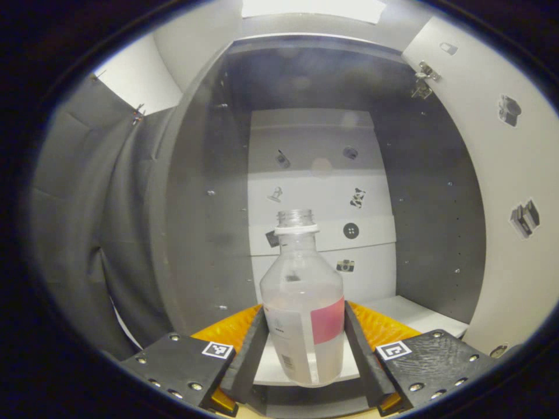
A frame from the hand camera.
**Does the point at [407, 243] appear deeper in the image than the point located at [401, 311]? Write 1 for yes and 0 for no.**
1

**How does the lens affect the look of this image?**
It is a wide fisheye view, with curved edges and dark corners.

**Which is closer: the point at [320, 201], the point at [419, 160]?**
point at [419, 160]

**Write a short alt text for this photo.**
Gripper with black and orange fingers holding an uncapped plastic bottle inside a grey enclosure.

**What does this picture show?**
A two-fingered gripper holds a clear, open plastic bottle with a pink and white label in front of a grey cabinet-like enclosure with small pictures stuck on its back.

